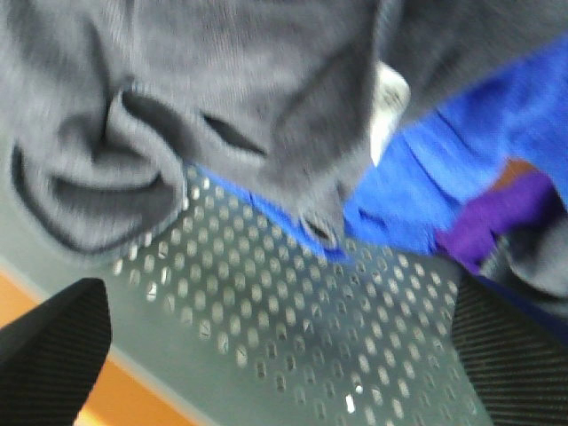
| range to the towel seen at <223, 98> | 201mm. |
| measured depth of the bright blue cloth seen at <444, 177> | 195mm. |
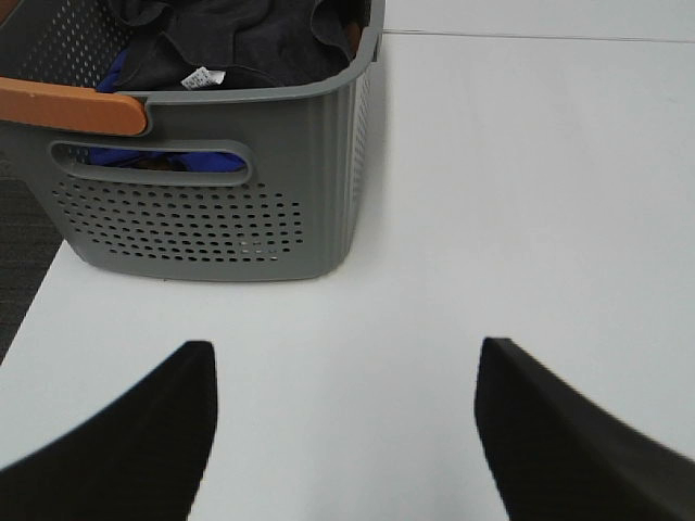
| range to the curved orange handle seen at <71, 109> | 291mm. |
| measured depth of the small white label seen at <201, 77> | 465mm. |
